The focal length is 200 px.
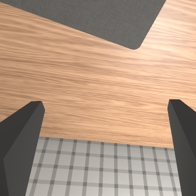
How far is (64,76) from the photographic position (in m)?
0.505

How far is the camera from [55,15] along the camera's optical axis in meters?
0.393

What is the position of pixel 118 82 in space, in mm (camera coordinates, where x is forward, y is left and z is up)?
(508, -54, 41)

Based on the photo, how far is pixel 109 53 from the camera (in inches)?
17.58

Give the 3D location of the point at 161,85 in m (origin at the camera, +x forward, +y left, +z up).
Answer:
(0.509, -0.167, 0.032)

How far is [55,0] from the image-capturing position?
1.217 ft

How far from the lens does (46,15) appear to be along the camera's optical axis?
1.292 feet

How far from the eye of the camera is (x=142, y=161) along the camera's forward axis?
67.8 centimetres

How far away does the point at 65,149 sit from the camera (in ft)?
2.223

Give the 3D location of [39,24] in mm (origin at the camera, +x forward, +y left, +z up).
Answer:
(409, 119, 150)

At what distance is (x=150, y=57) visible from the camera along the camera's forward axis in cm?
44.8

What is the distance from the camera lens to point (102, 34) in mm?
415
